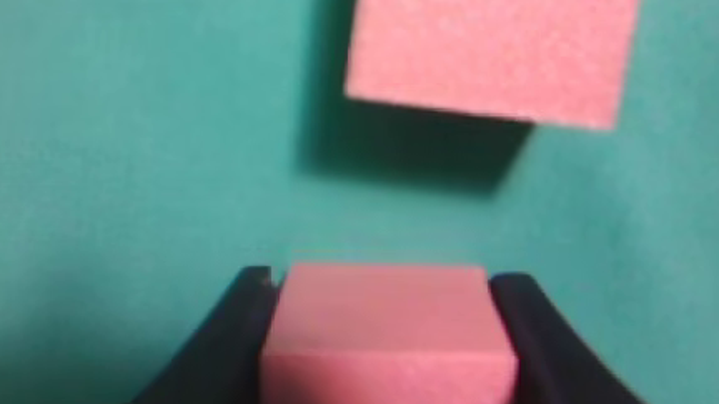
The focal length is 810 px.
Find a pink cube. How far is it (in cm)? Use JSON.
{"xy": [390, 368], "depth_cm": 9.1}
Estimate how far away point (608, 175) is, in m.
0.12
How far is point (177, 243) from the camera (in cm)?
12.5
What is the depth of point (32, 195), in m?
0.12
